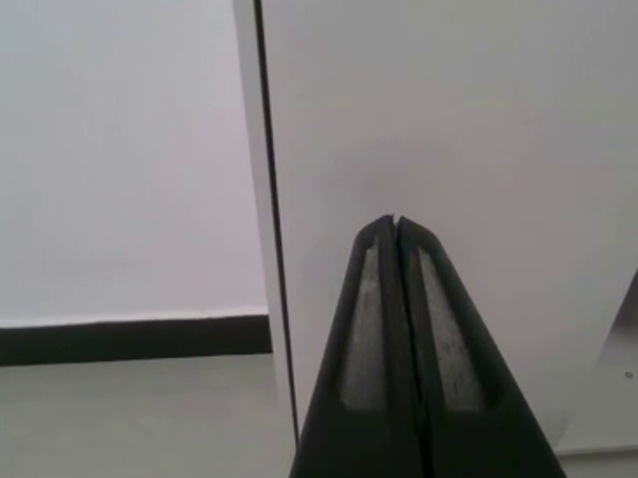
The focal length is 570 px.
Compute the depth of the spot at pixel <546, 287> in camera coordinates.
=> around 14.1 inches
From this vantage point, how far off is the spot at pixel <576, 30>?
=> around 10.0 inches
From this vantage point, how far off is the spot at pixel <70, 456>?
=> around 26.1 inches
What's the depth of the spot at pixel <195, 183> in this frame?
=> around 24.1 inches
